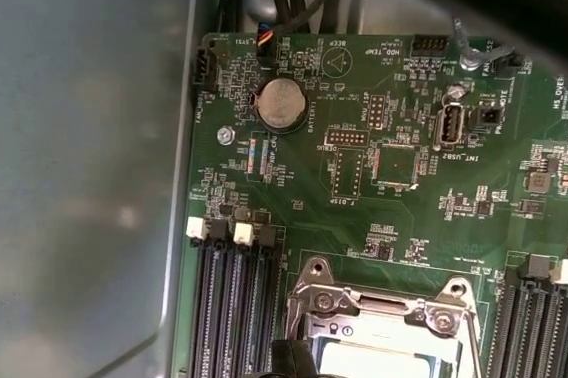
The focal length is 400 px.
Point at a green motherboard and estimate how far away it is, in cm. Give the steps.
Position in the image: (405, 210)
Opposite edges: (369, 286), (407, 37)
Size in the image = sqrt((407 - 369)^2 + (286 - 37)^2) = 252 px
Physical size ≈ 10.0 cm
Depth = focal length * physical size / size in the image = 400 * 10.0 / 252 = 15.9 cm
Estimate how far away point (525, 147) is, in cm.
14.6
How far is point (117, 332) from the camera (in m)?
0.146
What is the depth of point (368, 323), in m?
0.157
